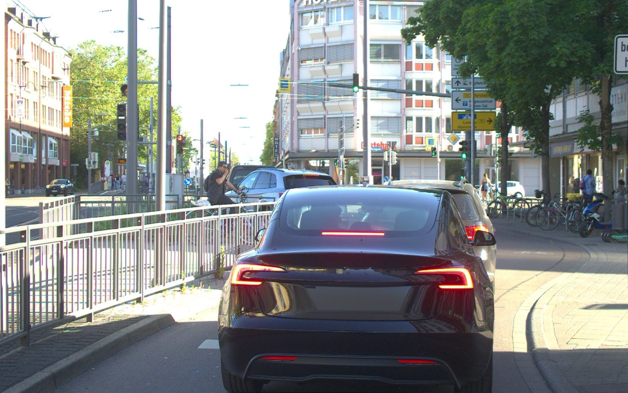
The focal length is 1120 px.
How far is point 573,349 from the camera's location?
32.7 feet

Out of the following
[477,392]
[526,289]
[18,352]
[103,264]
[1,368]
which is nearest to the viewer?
[477,392]

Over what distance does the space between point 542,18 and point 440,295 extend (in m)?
21.5

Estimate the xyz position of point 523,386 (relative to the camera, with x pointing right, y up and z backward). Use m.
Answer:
(1.56, -1.42, -8.27)

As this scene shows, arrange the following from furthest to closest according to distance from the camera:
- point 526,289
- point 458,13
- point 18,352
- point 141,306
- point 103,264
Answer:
point 458,13 → point 526,289 → point 141,306 → point 103,264 → point 18,352

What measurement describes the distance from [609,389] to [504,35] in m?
21.6

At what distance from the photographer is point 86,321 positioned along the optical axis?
10.3 meters

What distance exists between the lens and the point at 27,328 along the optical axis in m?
8.82

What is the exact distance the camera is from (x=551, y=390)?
8.20m

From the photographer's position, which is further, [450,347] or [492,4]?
[492,4]

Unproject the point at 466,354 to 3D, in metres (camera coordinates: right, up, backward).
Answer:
(0.95, -0.98, -6.88)

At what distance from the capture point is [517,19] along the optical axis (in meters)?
28.2

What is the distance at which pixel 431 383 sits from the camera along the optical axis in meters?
6.78

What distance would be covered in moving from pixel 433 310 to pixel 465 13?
30.9m

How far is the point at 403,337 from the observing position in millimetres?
6775

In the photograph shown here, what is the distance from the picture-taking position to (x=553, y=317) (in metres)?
12.1

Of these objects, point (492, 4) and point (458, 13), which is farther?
point (458, 13)

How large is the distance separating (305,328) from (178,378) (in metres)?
1.90

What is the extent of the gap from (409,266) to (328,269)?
0.50 m

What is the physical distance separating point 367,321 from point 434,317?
0.42m

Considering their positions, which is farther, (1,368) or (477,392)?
(1,368)

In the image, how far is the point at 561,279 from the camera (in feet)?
54.0

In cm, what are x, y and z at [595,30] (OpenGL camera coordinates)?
(774, 440, -3060)
